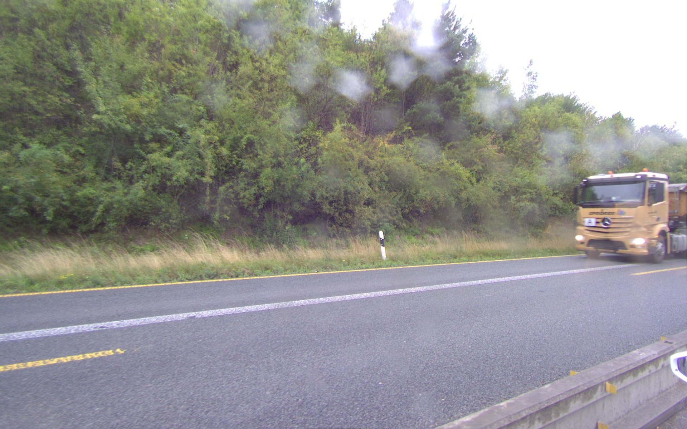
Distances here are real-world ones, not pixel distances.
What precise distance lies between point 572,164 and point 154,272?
24863 mm

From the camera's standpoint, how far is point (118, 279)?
7.33 metres

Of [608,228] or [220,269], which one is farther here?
[608,228]

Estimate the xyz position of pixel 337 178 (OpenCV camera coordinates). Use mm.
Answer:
(-364, -1545, 14629)

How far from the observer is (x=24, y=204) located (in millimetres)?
9592

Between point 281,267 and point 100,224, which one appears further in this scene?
point 100,224

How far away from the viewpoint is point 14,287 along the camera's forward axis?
656 cm

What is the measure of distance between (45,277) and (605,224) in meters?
18.0

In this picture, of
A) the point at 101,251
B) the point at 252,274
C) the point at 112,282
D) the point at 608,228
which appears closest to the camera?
the point at 112,282

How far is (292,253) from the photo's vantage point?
32.4 ft

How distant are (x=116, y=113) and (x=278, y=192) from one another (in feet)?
17.3

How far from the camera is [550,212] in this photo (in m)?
24.6

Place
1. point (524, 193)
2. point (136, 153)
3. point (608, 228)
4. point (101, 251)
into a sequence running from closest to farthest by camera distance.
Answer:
1. point (101, 251)
2. point (136, 153)
3. point (608, 228)
4. point (524, 193)

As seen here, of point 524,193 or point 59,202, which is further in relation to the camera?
point 524,193

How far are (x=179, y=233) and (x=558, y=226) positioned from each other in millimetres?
21764

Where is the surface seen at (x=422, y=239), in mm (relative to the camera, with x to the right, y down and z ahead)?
(3374, 946, 15605)

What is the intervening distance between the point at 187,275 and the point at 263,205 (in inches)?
218

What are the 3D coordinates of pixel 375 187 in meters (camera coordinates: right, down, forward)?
(1.27, -1.21, 15.14)

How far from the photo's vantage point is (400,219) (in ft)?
53.2

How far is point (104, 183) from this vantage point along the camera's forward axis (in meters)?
10.0

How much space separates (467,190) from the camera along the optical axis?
17.1 m

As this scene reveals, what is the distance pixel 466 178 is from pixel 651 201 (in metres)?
8.87

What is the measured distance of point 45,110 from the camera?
37.2 ft
